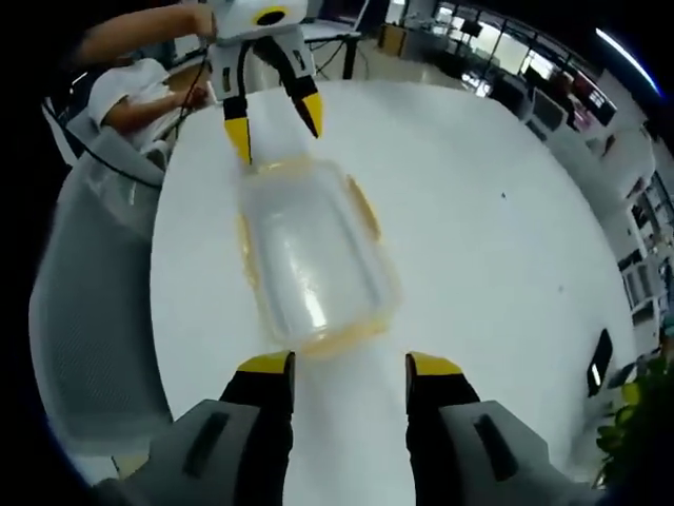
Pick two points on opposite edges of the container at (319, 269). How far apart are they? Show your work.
Physical size ~ 16.1 cm
Edges: (249, 278), (380, 232)
Size in the image = sqrt((380 - 249)**2 + (278 - 232)**2) = 139 px
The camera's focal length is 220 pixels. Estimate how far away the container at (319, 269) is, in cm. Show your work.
Depth = focal length * physical size / size in the image = 220 * 16.1 / 139 = 25.5 cm
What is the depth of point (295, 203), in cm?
27.4
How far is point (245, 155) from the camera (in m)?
0.18
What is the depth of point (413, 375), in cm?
8.2
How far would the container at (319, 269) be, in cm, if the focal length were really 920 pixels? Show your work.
Depth = focal length * physical size / size in the image = 920 * 16.1 / 139 = 106.6 cm
